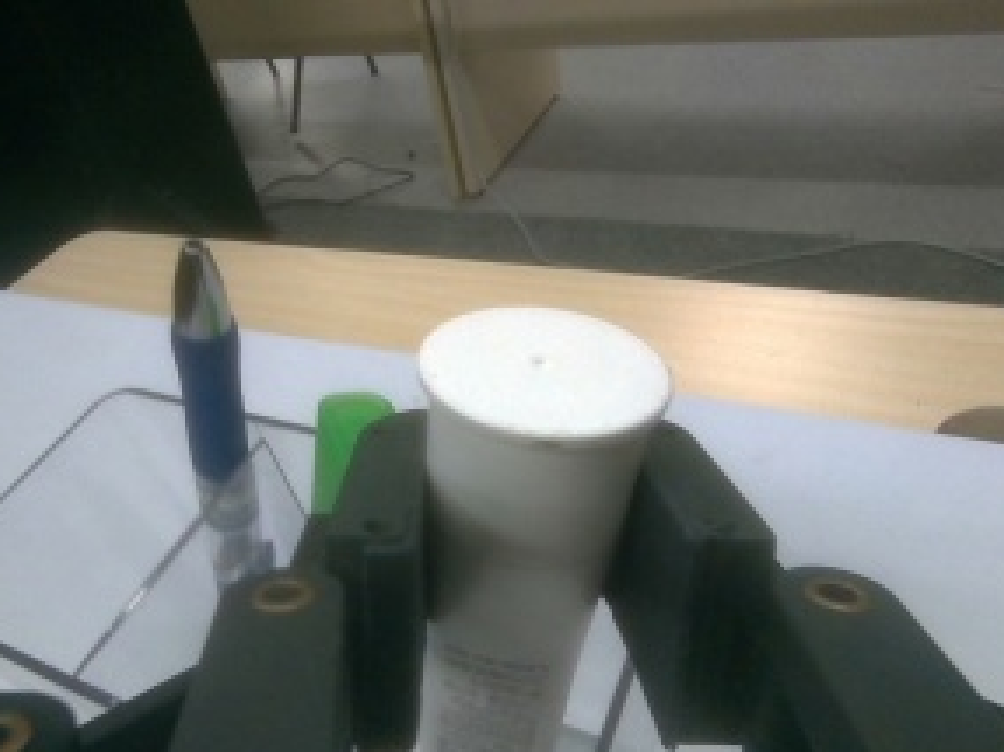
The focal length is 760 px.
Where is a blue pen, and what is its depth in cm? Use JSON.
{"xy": [208, 337], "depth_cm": 12.9}
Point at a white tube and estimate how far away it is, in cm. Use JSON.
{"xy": [550, 442], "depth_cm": 7.3}
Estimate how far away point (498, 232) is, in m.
1.674
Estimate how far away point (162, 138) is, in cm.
116.5
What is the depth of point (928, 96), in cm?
173.3
